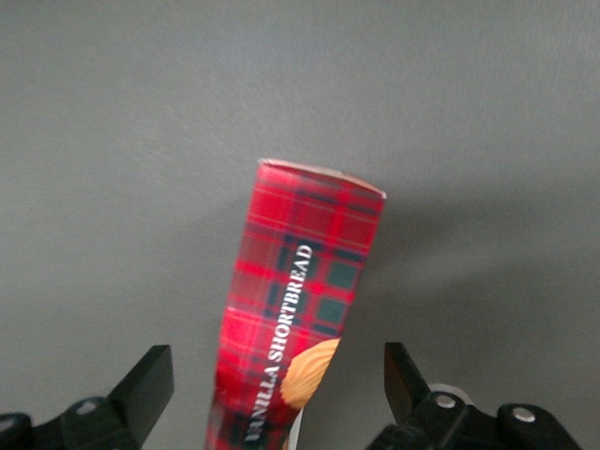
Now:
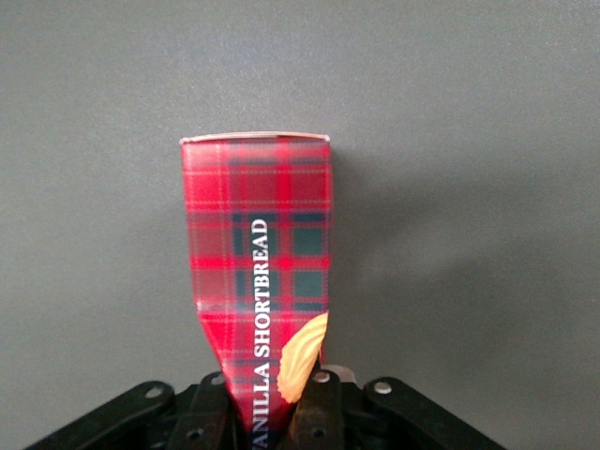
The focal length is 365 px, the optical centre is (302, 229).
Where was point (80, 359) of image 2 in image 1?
[91, 352]
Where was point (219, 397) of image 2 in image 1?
on the gripper
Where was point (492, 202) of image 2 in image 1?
[489, 230]
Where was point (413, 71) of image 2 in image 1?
[423, 106]
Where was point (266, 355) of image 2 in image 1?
[278, 360]
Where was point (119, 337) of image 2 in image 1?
[131, 334]
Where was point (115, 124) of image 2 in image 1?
[144, 134]
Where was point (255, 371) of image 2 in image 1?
[265, 370]
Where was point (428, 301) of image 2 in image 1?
[424, 318]
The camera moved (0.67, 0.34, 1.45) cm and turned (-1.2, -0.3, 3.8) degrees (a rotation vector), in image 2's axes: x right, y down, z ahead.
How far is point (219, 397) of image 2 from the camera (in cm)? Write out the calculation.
Same point in image 1: it moves with the camera, so can't triangulate
Depth by eye ≈ 10.7 cm
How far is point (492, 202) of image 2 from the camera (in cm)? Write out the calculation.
Same point in image 1: (489, 230)
Lens distortion: small
Without the rotation = (489, 230) rotated by (1.2, 0.3, -3.8) degrees = (491, 210)
Parallax in y = 210 − 202 = 8 px, too small to triangulate
Depth by eye ≈ 18.9 cm
